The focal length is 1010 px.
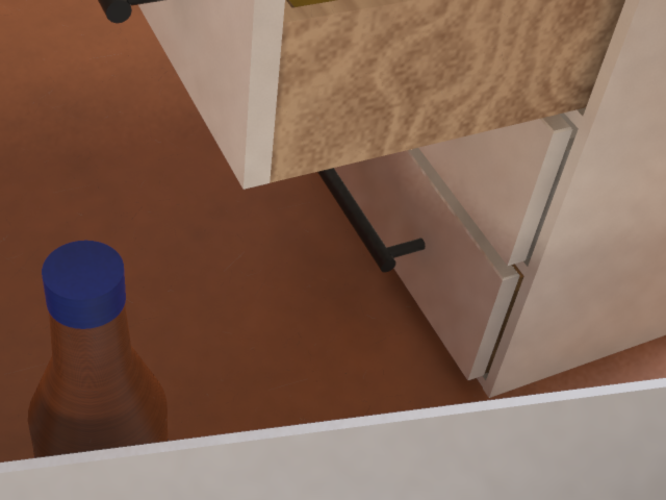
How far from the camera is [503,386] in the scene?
642 mm

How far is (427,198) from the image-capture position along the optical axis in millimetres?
629

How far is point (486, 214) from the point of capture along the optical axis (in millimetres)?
568

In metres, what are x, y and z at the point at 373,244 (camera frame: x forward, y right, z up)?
(0.639, 0.025, 0.004)

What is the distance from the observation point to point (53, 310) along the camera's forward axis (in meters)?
0.38

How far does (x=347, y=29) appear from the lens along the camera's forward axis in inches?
15.28

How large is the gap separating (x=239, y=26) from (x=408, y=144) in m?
0.11

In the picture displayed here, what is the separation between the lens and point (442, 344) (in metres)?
0.67

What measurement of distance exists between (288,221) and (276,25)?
37.0 centimetres

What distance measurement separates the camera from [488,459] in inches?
18.20

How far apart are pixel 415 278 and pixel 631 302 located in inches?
5.48

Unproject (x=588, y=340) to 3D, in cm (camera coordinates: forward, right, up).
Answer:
(64.8, 16.5, -5.8)

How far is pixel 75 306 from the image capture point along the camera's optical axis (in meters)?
0.37

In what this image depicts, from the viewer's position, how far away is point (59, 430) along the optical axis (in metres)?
0.42

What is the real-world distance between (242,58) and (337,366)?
306 mm

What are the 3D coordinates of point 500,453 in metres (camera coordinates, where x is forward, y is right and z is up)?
(0.460, 0.076, -0.093)
